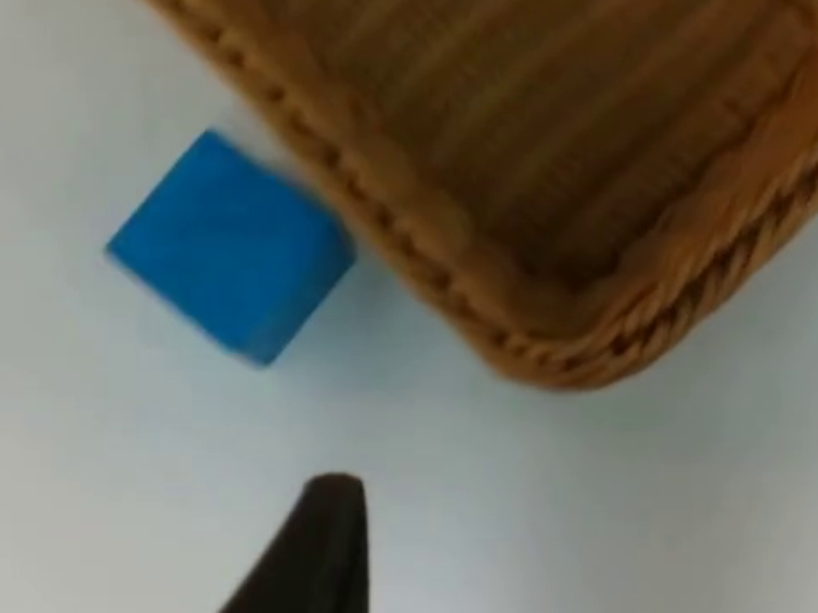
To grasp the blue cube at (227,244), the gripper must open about 6.2 cm.
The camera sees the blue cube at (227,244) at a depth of 30.4 cm.
